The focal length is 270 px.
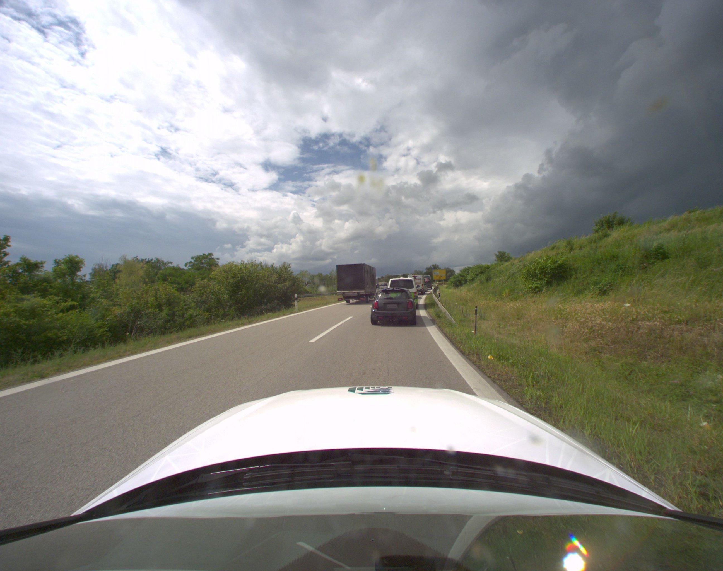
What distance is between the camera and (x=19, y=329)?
8.81 m

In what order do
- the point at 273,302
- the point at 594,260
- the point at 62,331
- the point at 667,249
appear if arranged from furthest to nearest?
the point at 273,302 → the point at 594,260 → the point at 667,249 → the point at 62,331

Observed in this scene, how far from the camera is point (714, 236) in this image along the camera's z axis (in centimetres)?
1180

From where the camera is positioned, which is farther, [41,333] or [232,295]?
[232,295]

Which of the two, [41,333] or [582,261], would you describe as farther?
[582,261]

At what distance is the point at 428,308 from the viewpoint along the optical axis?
16059 mm

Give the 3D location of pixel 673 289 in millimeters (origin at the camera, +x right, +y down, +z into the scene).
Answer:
(11022, 189, 9721)

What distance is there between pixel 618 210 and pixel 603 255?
3332cm

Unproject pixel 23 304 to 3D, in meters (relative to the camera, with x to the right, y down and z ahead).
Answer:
(-11.76, 0.69, 9.27)

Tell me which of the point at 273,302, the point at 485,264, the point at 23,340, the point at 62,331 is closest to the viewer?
the point at 23,340

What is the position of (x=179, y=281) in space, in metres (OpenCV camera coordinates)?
(-37.01, -0.49, 53.51)

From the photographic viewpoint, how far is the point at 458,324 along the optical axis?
28.8ft

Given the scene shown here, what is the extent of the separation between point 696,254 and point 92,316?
23.9 meters

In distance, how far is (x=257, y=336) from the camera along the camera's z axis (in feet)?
27.9

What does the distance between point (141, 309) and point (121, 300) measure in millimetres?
3598

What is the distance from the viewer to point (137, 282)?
5463 centimetres

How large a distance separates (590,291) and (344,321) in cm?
1210

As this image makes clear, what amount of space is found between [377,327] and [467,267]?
205 ft

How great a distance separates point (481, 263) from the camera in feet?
181

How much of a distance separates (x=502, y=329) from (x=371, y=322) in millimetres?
4513

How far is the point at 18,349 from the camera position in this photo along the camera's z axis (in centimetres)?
851

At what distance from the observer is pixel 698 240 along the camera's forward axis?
11782 millimetres

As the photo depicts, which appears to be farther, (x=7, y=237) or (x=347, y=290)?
(x=347, y=290)
